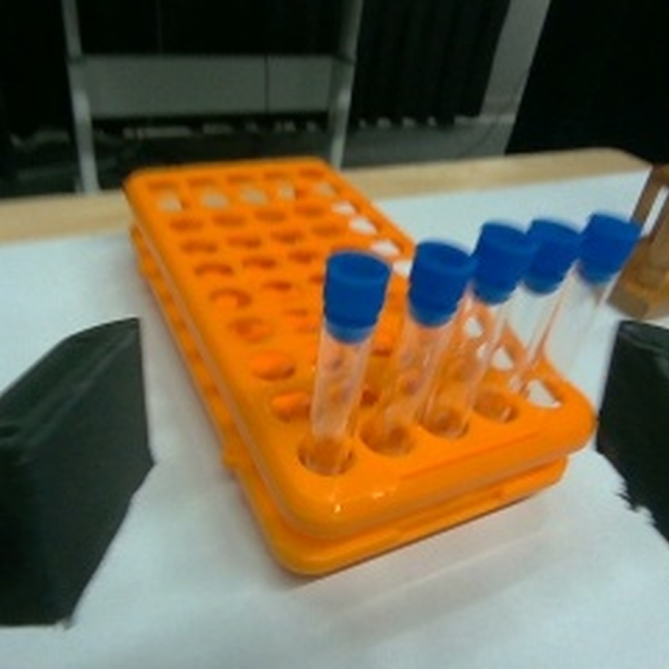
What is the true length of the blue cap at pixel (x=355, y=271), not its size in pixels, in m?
0.023 meters
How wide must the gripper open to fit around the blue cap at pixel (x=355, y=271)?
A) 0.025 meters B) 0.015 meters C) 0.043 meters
B) 0.015 meters
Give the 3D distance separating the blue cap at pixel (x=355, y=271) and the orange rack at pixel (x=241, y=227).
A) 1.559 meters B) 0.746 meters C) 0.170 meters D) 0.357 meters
C) 0.170 meters
